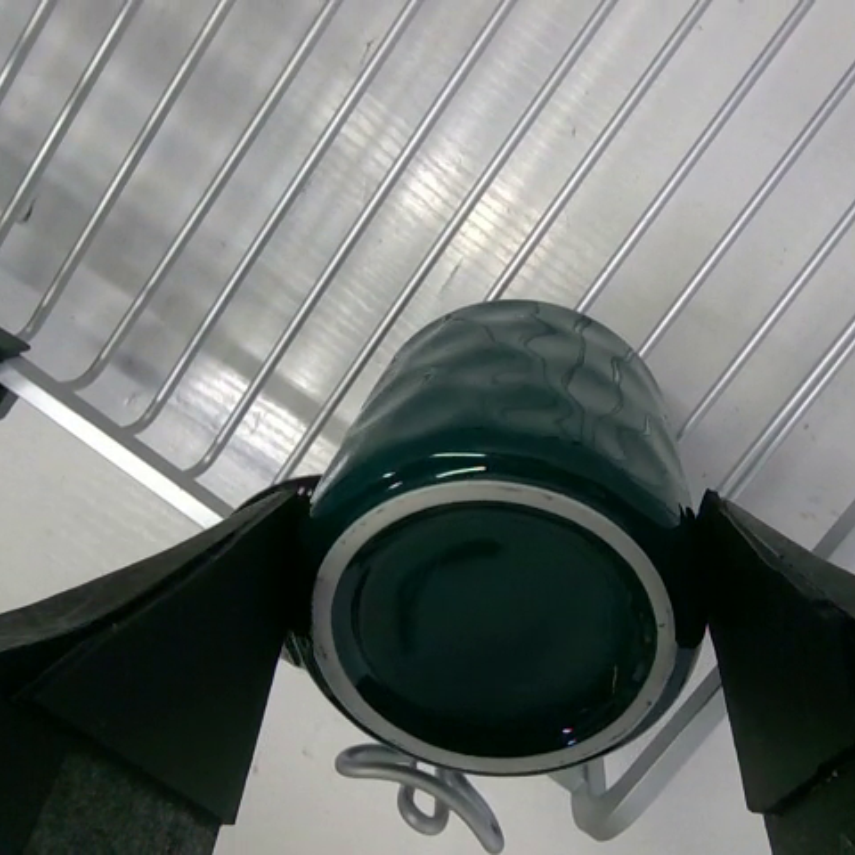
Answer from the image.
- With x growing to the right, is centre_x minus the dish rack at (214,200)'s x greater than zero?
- yes
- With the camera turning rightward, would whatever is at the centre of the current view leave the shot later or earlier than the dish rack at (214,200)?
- later
